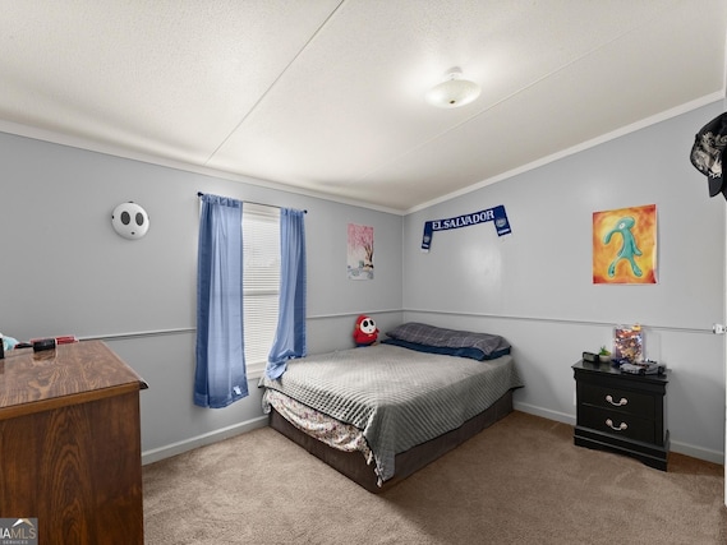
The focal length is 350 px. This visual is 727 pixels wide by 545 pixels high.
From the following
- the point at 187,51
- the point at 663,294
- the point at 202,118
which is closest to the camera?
the point at 187,51

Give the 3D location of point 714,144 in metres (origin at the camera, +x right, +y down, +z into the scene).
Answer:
(1.28, -0.46, 1.25)

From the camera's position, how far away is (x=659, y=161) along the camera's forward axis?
104 inches

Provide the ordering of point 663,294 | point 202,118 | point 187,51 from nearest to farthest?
point 187,51
point 202,118
point 663,294

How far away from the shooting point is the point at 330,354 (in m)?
3.54

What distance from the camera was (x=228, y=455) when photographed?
2684mm

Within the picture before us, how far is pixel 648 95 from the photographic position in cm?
228

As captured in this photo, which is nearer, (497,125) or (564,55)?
(564,55)

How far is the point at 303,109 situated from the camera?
2125mm

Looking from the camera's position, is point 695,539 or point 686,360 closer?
point 695,539

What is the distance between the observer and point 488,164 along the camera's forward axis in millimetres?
3236

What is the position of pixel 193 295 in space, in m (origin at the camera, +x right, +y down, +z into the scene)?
(-1.39, 0.19, 2.85)

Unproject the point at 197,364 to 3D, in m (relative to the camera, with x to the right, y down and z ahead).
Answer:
(-1.35, 0.75, 2.82)

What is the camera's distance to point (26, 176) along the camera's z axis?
2.18m

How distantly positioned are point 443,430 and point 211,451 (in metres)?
1.83

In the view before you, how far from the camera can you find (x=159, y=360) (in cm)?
266

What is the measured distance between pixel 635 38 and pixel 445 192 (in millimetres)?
2334

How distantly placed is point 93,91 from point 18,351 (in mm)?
1355

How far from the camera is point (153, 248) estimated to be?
105 inches

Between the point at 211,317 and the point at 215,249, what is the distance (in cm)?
56

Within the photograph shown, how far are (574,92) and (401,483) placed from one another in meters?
2.71

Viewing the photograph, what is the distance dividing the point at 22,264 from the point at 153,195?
901 mm

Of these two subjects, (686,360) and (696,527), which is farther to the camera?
(686,360)
